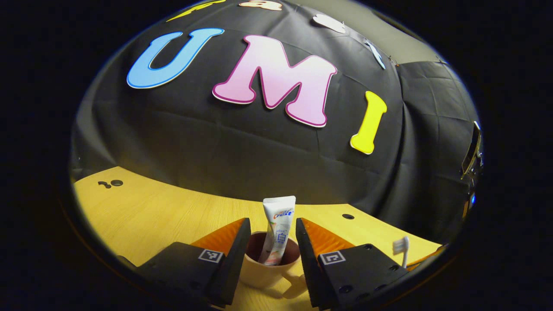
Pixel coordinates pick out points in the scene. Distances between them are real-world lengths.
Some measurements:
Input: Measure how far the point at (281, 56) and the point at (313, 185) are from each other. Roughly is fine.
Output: That's roughly 53cm.
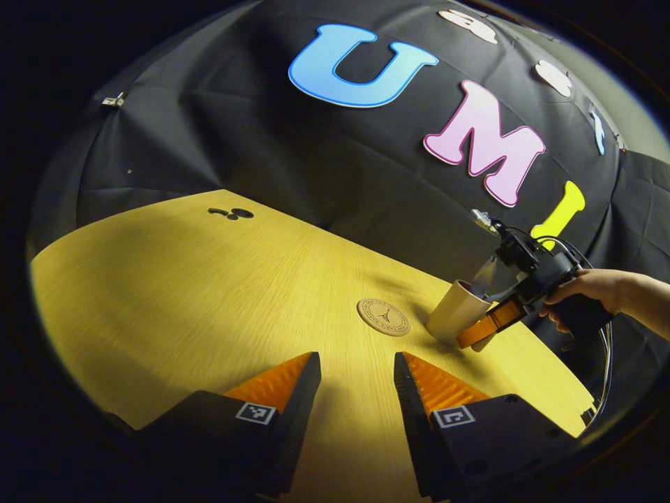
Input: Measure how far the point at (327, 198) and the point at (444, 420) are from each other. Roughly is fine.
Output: That's roughly 57cm.
